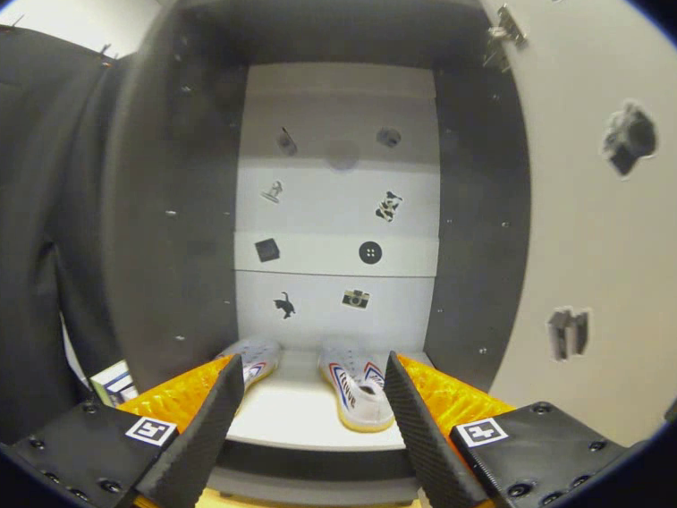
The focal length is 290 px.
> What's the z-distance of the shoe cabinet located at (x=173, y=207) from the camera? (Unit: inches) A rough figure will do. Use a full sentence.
The shoe cabinet located at (x=173, y=207) appears at a camera distance of 10 inches.
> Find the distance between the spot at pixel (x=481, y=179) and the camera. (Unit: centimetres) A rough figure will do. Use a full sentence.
The distance between the lens and the spot at pixel (x=481, y=179) is 31 centimetres.
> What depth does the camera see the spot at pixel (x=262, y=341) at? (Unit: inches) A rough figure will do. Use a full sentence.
Measured from the camera, the spot at pixel (x=262, y=341) is 18 inches away.
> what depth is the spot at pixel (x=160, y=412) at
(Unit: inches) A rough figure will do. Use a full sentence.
The spot at pixel (x=160, y=412) appears at a camera distance of 3 inches.
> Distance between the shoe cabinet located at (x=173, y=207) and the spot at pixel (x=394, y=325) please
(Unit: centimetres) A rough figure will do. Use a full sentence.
distance from the shoe cabinet located at (x=173, y=207) to the spot at pixel (x=394, y=325) is roughly 40 centimetres
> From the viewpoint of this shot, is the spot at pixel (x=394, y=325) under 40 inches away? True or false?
True
